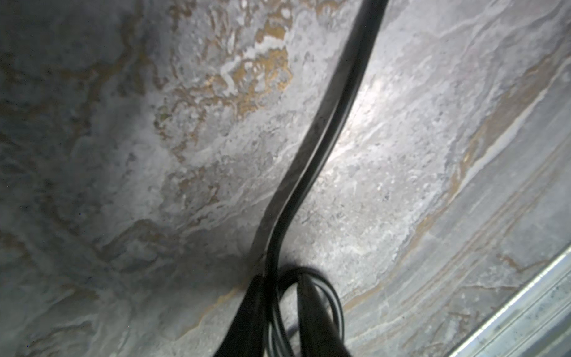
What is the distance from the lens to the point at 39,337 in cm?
8.7

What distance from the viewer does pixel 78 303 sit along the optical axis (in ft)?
0.28

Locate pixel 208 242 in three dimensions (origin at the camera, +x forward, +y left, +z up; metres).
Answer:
(0.083, 0.031, -0.024)

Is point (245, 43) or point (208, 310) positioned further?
point (208, 310)

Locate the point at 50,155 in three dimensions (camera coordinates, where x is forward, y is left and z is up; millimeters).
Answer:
(64, 73, 7)

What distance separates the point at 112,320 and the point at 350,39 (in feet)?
0.45

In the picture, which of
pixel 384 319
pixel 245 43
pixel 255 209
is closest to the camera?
pixel 245 43

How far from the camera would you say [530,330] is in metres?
0.14

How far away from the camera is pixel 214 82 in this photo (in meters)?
0.06

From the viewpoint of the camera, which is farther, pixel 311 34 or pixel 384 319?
pixel 384 319

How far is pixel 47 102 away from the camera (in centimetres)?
5.9

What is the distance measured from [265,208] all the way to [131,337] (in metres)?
0.08

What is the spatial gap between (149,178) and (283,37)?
2.43 inches

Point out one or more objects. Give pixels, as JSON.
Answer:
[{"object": "thin black cord", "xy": [333, 136]}]

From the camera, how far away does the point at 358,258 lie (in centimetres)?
9.9

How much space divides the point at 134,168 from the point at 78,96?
24mm

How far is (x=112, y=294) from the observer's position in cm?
8.6

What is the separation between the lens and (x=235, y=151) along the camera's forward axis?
0.07 m
